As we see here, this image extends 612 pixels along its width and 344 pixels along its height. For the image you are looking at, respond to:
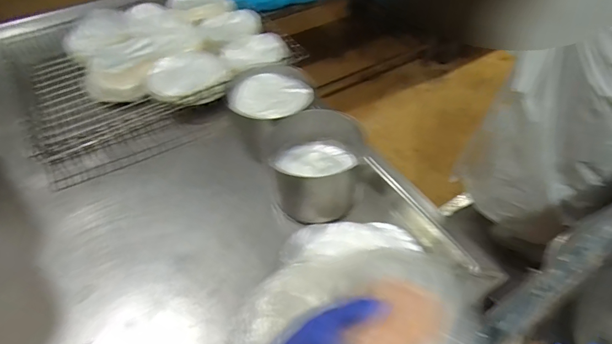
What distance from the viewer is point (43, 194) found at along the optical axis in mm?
646

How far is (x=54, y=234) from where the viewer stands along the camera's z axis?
0.60 m

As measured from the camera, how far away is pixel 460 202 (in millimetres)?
1223

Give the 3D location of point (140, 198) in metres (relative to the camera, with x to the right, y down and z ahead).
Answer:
(-0.270, 0.043, 0.648)

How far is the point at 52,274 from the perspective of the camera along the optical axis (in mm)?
564

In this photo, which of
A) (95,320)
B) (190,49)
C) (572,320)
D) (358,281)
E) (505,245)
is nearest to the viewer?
(358,281)

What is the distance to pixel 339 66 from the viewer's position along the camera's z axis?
2.06m

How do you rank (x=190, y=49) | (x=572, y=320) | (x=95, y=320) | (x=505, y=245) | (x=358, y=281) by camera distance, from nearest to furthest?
1. (x=358, y=281)
2. (x=95, y=320)
3. (x=572, y=320)
4. (x=190, y=49)
5. (x=505, y=245)

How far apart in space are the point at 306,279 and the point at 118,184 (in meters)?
0.36

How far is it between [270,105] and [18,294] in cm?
47.8

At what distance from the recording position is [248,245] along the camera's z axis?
57.5 cm

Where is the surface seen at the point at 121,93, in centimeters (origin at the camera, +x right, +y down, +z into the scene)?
(-37.5, -16.0, 80.2)

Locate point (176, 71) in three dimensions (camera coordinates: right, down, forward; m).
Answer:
(-0.253, -0.198, 0.771)

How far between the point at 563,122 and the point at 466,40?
157.3 centimetres

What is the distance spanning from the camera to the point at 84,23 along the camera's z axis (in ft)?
2.95

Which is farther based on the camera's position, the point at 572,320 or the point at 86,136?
the point at 86,136

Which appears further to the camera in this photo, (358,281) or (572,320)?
(572,320)

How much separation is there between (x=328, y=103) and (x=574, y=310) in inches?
63.38

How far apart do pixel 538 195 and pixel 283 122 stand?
64.1cm

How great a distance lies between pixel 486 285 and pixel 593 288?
0.20 metres

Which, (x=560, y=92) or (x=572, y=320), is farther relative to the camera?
(x=560, y=92)

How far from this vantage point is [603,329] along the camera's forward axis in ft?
1.79

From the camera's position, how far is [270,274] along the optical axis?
0.54 metres
